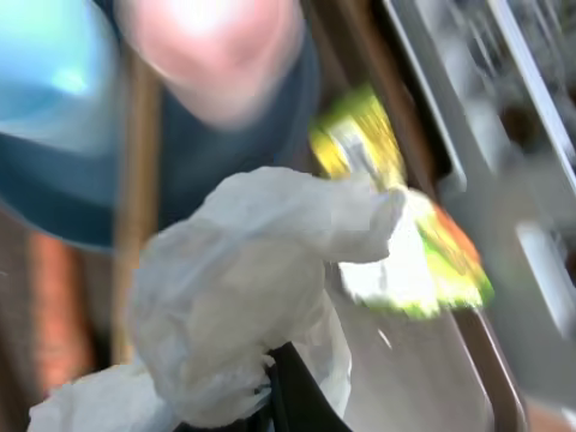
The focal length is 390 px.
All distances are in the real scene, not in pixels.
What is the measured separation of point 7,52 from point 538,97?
9.95 inches

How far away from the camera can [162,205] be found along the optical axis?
0.248m

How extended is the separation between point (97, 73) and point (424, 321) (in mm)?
242

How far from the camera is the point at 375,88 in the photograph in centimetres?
27.6

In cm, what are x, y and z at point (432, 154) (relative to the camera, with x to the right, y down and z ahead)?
(9.9, -4.3, 27.7)

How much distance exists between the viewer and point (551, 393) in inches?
9.59

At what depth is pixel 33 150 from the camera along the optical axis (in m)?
0.221

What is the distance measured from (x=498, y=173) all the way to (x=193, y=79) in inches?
6.64

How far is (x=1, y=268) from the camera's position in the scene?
23.4 cm

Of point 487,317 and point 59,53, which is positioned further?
point 487,317

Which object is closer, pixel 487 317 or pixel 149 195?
pixel 149 195

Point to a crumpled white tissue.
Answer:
[255, 276]

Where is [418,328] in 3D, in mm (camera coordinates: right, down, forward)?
(86, 75, 265)

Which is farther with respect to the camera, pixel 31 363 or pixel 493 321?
pixel 493 321

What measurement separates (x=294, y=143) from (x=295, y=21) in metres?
0.062

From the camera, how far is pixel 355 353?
10.17 inches

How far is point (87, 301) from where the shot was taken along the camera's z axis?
0.237 metres

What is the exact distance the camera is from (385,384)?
0.259 m
